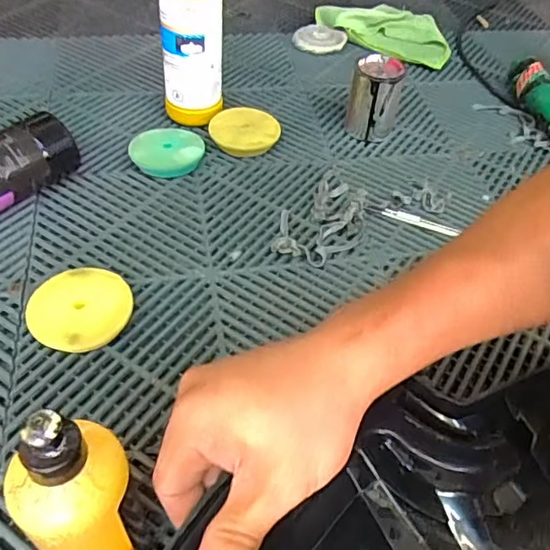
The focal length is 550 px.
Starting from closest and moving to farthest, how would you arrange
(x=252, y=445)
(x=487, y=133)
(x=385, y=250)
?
(x=252, y=445)
(x=385, y=250)
(x=487, y=133)

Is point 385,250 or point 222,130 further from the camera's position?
point 222,130

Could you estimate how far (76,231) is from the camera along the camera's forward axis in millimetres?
663

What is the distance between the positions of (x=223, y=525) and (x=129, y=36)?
36.68 inches

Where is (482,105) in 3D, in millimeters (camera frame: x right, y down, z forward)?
(339, -276, 893)

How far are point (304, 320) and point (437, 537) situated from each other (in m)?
0.32

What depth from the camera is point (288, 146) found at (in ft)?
2.61

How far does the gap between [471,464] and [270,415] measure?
0.12 meters

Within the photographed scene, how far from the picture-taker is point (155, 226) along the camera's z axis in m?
0.67

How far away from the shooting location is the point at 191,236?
2.198ft

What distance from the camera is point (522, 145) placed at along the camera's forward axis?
834 mm

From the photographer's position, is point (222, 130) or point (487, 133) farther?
point (487, 133)

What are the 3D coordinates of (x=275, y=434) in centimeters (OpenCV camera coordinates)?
(0.0, 7.2, 25.0)

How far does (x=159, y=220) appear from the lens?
26.78 inches

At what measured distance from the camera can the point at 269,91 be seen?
88.9cm

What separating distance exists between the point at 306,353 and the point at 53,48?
2.874ft

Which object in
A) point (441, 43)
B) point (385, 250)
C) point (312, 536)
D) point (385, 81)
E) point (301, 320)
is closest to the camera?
point (312, 536)

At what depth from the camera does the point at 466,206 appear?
737 millimetres

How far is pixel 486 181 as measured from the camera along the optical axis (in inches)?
30.70

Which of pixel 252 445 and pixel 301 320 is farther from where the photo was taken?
pixel 301 320

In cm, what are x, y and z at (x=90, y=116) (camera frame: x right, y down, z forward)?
(-27.4, -23.5, 83.1)

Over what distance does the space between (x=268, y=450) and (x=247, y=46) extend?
2.935ft

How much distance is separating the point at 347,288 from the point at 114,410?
278 millimetres
